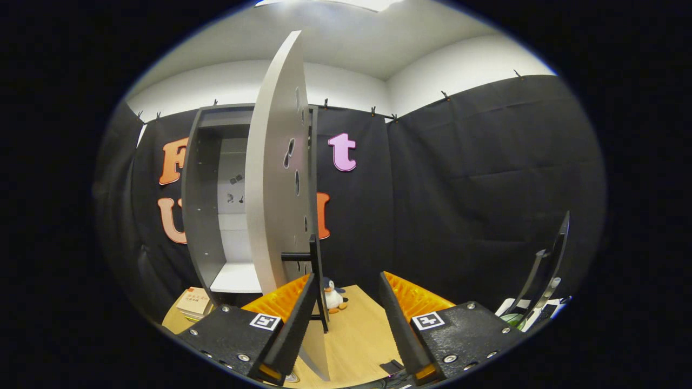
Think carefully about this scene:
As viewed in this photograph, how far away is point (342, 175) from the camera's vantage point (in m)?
1.050

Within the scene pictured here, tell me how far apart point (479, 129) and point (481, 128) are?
1.8cm

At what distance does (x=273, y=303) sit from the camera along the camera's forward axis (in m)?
0.091

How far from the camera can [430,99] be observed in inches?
47.58

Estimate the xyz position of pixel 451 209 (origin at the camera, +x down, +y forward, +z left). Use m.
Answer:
(0.048, 0.851, -0.544)

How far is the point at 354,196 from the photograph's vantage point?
42.31 inches

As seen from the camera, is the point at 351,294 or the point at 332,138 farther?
the point at 332,138

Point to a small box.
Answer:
[194, 301]

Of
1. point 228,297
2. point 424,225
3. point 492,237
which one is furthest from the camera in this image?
point 424,225

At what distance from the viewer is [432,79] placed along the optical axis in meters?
1.134

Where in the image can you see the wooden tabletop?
(359, 335)

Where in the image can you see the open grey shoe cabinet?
[203,216]

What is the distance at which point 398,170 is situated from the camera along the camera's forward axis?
3.801ft

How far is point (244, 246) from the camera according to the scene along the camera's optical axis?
24.44 inches

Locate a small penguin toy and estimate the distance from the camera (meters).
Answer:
[332, 296], 0.689 meters

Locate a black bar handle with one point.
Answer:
(313, 265)

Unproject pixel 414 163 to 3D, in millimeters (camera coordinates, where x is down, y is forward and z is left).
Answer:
(-276, 1061, -409)

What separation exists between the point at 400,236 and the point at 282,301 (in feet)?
3.672

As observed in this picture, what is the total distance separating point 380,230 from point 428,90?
148.8cm

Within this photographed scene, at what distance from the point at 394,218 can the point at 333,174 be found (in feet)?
1.760

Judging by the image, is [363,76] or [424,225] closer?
[424,225]

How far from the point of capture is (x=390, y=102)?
5.333 ft
